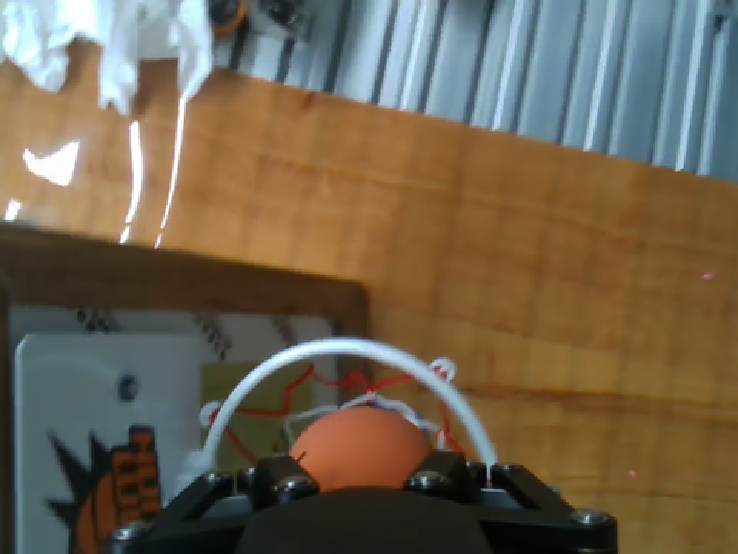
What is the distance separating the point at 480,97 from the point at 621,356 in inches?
9.58

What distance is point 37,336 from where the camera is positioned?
0.257 metres

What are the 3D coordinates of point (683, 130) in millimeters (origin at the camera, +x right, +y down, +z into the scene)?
(269, -126, 594)

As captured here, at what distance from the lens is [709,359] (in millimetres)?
570

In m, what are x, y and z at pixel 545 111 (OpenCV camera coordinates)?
(0.149, -0.140, 0.587)

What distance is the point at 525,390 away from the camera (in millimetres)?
557

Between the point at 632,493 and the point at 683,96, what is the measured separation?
33.5 centimetres

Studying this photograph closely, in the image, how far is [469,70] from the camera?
58.7 centimetres

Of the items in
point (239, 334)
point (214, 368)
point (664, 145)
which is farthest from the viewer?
point (664, 145)

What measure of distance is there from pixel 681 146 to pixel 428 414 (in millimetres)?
314

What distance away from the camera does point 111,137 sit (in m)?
0.556

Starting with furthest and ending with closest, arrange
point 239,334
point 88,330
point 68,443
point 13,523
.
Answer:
1. point 239,334
2. point 88,330
3. point 68,443
4. point 13,523

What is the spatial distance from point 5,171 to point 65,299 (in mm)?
329

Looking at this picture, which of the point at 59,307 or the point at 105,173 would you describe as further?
the point at 105,173

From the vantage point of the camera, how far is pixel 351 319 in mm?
533

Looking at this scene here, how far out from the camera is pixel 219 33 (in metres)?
0.573

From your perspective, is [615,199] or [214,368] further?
[615,199]

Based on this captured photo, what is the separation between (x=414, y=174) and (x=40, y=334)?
365mm

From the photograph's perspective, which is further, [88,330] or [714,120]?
[714,120]

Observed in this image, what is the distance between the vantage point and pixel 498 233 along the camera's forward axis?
570 millimetres

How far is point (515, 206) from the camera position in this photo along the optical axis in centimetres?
57.3

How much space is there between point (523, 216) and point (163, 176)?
0.294 meters

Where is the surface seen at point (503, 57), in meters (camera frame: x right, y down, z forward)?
(0.115, -0.187, 0.591)
